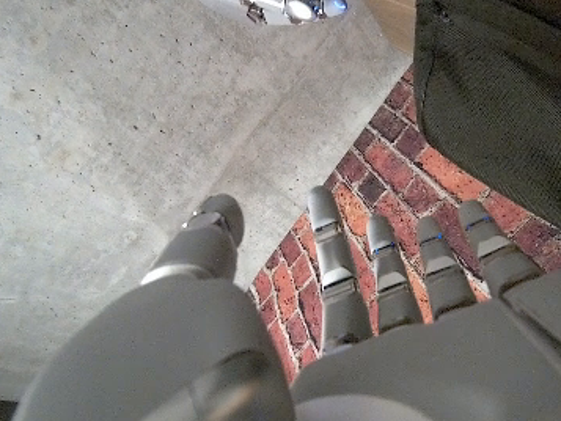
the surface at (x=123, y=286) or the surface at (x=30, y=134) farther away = the surface at (x=123, y=286)
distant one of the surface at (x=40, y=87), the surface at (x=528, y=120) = the surface at (x=40, y=87)
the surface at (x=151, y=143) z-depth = 95.5 cm
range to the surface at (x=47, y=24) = 80.7 cm
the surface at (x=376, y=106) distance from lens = 101.2 cm
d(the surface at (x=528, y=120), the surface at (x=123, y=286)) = 114.6 cm
